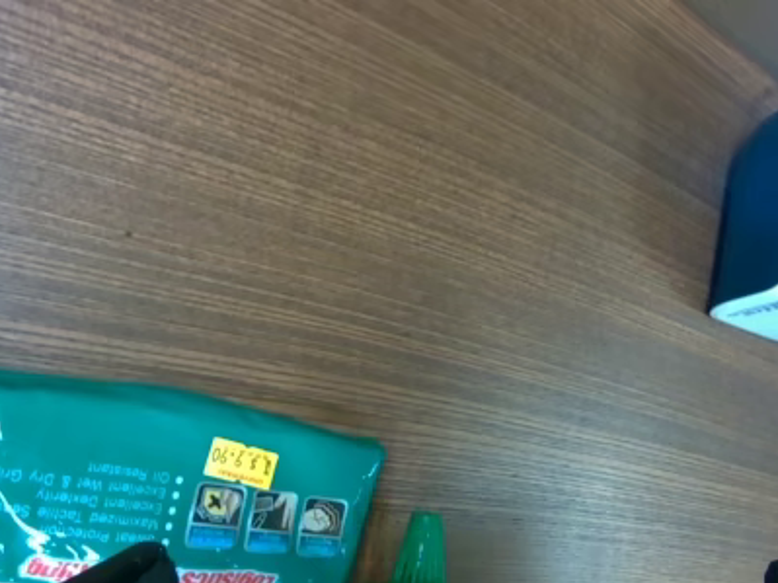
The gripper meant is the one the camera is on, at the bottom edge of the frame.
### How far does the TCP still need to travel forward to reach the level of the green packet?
7.2 cm

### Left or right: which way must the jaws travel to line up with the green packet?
left

